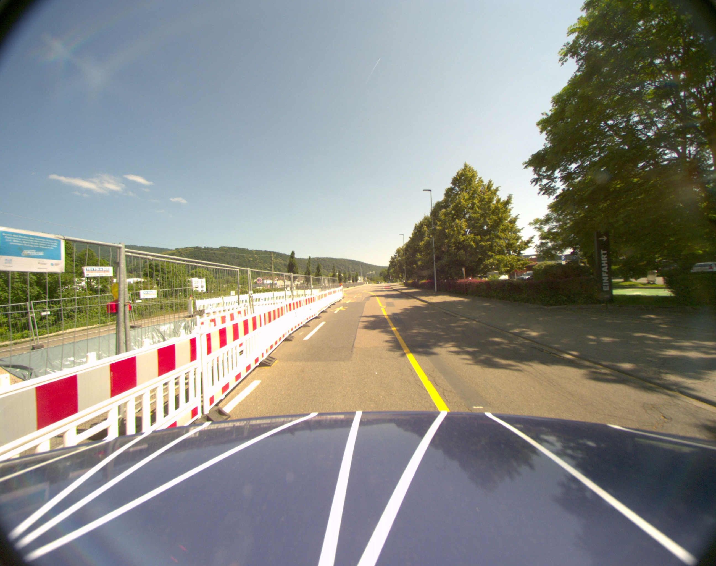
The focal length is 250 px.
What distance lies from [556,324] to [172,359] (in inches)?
384

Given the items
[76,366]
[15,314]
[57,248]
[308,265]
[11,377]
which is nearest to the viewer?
[11,377]

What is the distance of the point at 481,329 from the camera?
27.5ft

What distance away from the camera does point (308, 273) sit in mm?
40565

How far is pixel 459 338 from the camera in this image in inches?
282

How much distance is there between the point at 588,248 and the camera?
41.9ft

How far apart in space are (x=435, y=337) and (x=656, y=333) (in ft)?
17.2

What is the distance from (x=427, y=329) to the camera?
27.8 ft

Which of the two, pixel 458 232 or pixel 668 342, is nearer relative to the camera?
pixel 668 342

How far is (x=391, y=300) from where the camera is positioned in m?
20.2

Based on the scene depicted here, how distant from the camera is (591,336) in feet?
20.7

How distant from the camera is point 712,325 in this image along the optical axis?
6.40 metres

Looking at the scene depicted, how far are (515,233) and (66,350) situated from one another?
1198 inches

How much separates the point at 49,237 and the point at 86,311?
295 feet

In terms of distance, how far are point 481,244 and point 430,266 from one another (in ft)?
23.4

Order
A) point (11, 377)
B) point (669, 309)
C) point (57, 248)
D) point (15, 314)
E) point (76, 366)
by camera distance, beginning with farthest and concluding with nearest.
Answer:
point (57, 248)
point (15, 314)
point (76, 366)
point (11, 377)
point (669, 309)

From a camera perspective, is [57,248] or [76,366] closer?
[76,366]

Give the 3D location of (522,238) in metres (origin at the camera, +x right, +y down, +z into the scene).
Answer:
(14.80, -4.25, 22.80)

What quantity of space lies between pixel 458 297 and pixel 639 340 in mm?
12441

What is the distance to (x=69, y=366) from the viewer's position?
10.2 m

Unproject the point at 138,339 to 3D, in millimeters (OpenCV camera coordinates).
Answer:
(-11369, 2775, 12919)

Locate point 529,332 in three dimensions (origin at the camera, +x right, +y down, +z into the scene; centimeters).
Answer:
(492, 134, 729)

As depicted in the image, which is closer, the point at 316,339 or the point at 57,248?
the point at 316,339
